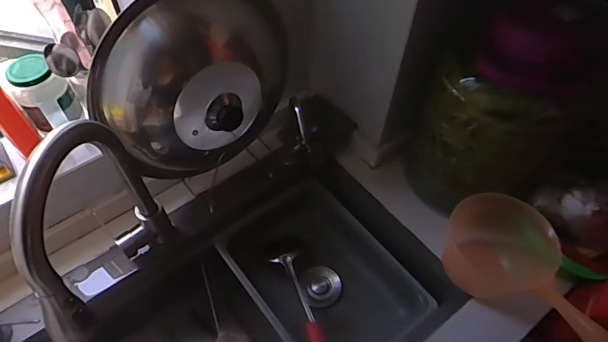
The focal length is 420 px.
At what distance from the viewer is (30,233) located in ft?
1.29

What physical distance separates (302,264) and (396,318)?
21.6 cm

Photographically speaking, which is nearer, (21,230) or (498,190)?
(21,230)

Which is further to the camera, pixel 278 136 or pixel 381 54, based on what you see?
pixel 278 136

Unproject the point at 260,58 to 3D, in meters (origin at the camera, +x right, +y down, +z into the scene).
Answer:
(-0.075, -0.190, 0.709)

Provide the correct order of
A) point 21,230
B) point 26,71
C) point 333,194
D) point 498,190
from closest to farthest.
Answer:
point 21,230 < point 26,71 < point 498,190 < point 333,194

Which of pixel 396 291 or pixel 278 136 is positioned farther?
pixel 278 136

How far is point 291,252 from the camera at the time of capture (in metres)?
0.88

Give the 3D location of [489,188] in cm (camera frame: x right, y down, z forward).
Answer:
(34.0, 3.3, 77.5)

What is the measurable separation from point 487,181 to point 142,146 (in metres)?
0.61

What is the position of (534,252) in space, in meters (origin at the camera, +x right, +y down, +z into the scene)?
(0.366, 0.129, 0.669)

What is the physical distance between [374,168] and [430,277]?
0.790 ft

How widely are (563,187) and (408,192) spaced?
255mm

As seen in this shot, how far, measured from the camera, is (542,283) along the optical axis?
1.964ft

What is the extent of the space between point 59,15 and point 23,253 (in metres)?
0.42

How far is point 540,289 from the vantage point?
0.59m

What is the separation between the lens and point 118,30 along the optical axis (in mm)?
548

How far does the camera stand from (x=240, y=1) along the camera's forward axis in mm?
660

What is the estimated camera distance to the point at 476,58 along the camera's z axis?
592 millimetres

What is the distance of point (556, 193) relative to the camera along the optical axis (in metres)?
0.70

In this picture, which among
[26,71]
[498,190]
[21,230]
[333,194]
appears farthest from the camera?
[333,194]

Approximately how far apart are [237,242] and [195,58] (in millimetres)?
392

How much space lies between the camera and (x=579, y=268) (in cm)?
65.7
